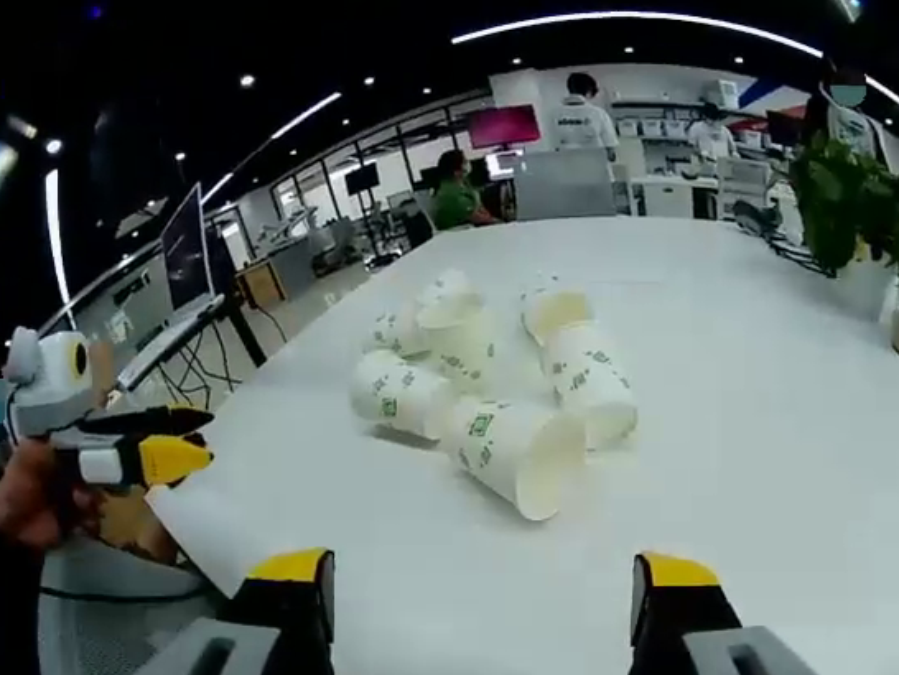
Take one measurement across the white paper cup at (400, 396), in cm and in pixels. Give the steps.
Real span ≈ 5.8 cm
Edges: (388, 427), (413, 366)
Span in pixels = √((413 − 388)² + (427 − 366)²) = 66 px
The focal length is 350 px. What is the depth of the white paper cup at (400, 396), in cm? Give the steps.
Depth = focal length × real span / span in pixels = 350 × 5.8 / 66 = 30.8 cm
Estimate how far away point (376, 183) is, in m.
3.316
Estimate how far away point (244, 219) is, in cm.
437.7
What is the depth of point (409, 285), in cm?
72.5
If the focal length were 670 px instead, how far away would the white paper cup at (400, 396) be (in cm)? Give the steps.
Depth = focal length × real span / span in pixels = 670 × 5.8 / 66 = 58.9 cm
